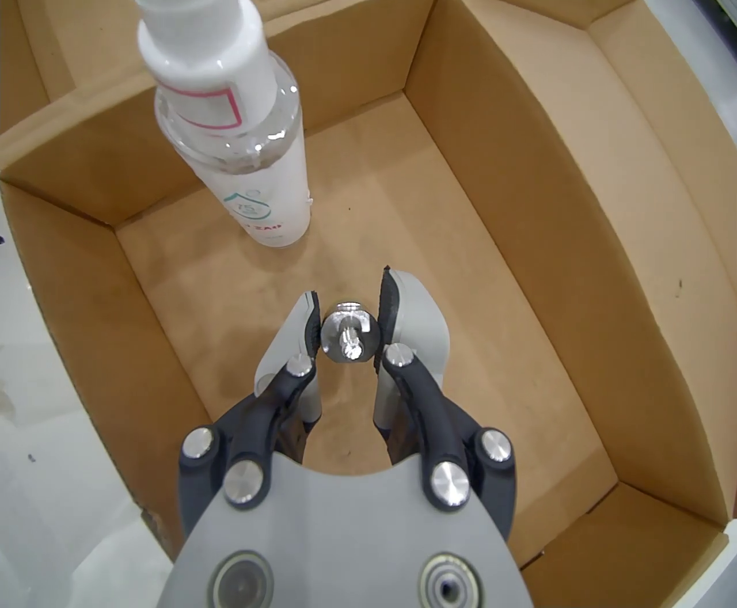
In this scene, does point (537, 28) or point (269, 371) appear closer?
point (269, 371)

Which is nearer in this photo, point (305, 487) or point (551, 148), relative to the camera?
point (305, 487)

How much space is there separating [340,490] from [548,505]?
200 millimetres

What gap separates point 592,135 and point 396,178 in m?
0.110

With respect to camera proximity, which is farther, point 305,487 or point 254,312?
point 254,312

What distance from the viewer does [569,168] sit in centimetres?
12.1

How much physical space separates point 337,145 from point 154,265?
13.3 cm

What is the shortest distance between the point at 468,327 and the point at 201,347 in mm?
161

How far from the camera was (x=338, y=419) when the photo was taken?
0.528ft

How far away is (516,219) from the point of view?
0.518 feet

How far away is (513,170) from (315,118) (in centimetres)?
12.0

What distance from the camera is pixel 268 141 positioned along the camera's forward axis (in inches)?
3.02

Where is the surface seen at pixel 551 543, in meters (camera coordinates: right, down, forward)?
(0.130, 0.166, 0.165)

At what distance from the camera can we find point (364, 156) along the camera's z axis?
17.7cm

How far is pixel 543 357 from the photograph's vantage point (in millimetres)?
178

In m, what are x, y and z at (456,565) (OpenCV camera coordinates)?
(0.018, 0.048, 0.045)

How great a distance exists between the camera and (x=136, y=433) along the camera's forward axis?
10.4cm

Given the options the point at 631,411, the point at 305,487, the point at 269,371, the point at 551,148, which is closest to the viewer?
the point at 305,487

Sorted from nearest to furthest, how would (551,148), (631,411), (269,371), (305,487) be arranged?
1. (305,487)
2. (269,371)
3. (551,148)
4. (631,411)

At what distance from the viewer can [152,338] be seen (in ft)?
0.469

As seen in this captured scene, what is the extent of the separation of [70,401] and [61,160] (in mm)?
98

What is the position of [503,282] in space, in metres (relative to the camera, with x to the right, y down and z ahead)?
(0.097, -0.007, 0.179)

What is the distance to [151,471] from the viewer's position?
0.329ft
